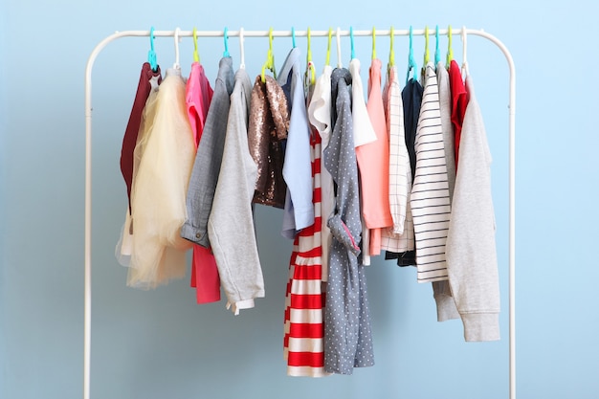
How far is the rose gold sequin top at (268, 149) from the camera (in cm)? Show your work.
Opposite edges: (271, 76), (264, 205)
True size ≈ 37.4 cm
Size in pixels = sqrt((271 - 264)^2 + (205 - 76)^2) = 129 px
Focal length ≈ 640 px
Distance from the camera = focal length * true size / size in pixels = 640 * 37.4 / 129 = 185.6 cm
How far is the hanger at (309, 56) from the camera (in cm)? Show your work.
Opposite edges: (307, 27), (313, 84)
True size ≈ 17.6 cm
Size in pixels = sqrt((313 - 307)^2 + (84 - 27)^2) = 57 px
Distance from the camera = focal length * true size / size in pixels = 640 * 17.6 / 57 = 197.6 cm
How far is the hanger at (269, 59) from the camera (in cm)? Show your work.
Opposite edges: (271, 27), (274, 76)
True size ≈ 15.0 cm
Size in pixels = sqrt((274 - 271)^2 + (76 - 27)^2) = 49 px
Distance from the camera = focal length * true size / size in pixels = 640 * 15.0 / 49 = 195.9 cm
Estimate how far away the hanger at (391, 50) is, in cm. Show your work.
Opposite edges: (392, 26), (389, 68)
True size ≈ 12.7 cm
Size in pixels = sqrt((392 - 389)^2 + (68 - 26)^2) = 42 px
Distance from the camera = focal length * true size / size in pixels = 640 * 12.7 / 42 = 193.5 cm
